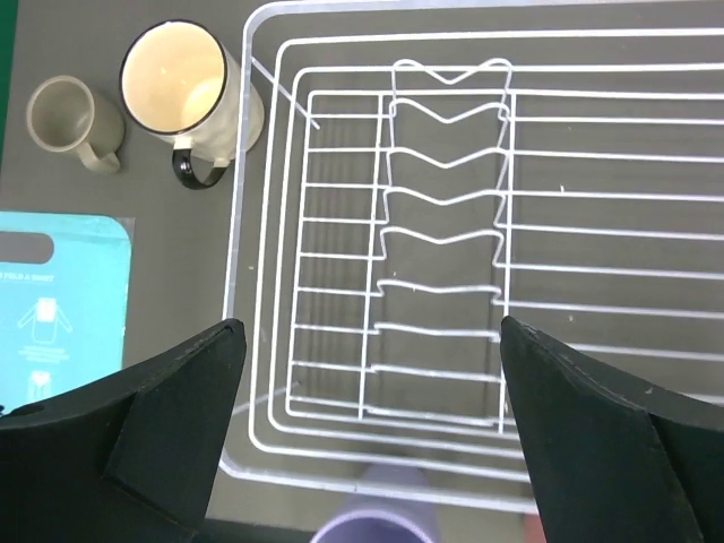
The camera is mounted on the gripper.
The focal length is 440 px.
The point at (x=318, y=510) is at a depth of 38 cm.
From the viewpoint of this photo, the point at (x=268, y=283) is 39 cm away.
Between the point at (x=218, y=363) and the point at (x=448, y=266), the one that comes first in depth is the point at (x=218, y=363).
The camera sees the point at (x=112, y=210) at a depth of 42 cm.
The estimated distance from the point at (x=318, y=510) to the point at (x=448, y=266) is 24 cm.
